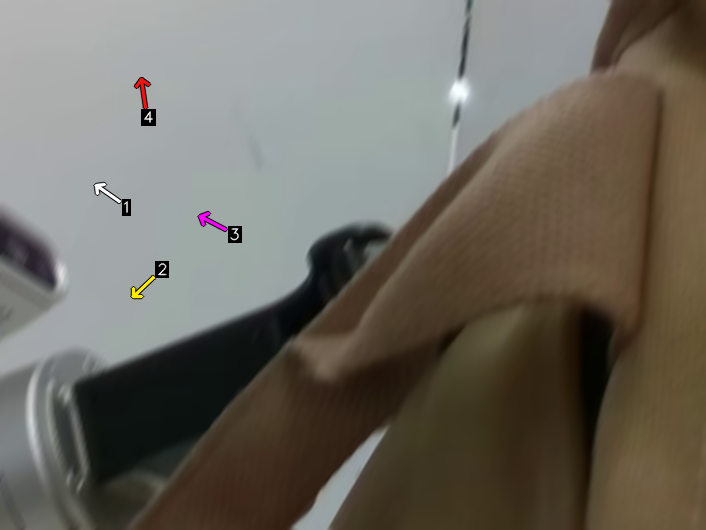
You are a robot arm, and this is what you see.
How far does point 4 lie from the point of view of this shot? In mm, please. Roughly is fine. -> 819 millimetres
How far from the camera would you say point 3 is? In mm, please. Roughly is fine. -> 836 millimetres
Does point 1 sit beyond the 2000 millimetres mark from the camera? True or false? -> False
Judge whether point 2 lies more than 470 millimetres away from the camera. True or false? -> True
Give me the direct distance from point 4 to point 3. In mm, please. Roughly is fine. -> 101 millimetres
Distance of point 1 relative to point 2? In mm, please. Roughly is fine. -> 78 millimetres
